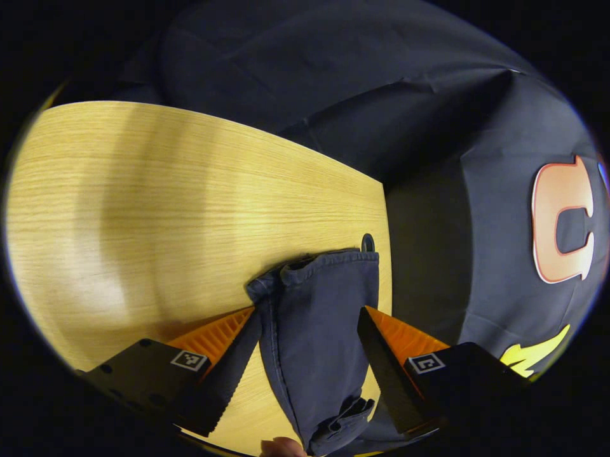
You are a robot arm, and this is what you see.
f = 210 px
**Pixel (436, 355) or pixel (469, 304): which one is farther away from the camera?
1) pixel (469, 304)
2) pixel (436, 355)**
1

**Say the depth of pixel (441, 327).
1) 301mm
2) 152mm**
1

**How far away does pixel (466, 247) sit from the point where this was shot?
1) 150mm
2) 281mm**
2

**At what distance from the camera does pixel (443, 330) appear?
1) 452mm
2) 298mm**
2

